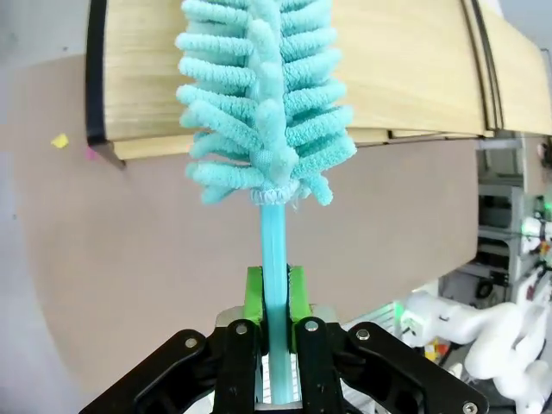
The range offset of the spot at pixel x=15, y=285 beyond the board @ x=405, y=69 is 147 millimeters.
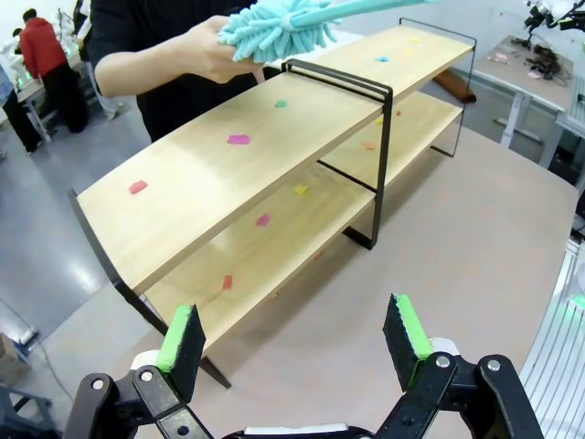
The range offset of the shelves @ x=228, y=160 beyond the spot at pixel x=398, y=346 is 254 millimeters.
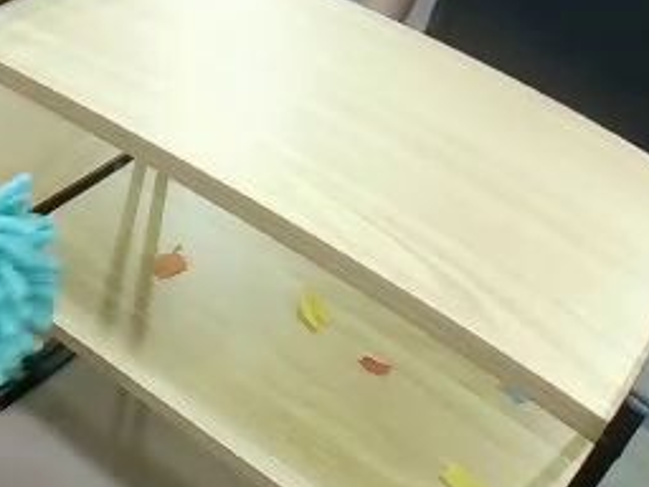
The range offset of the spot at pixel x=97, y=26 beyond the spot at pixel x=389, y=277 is 112 millimeters.
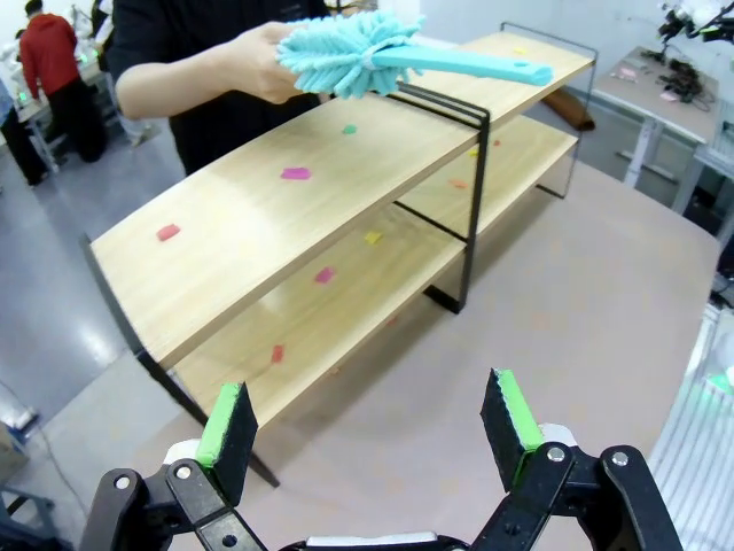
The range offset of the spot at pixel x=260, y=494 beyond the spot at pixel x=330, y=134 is 77 millimeters.
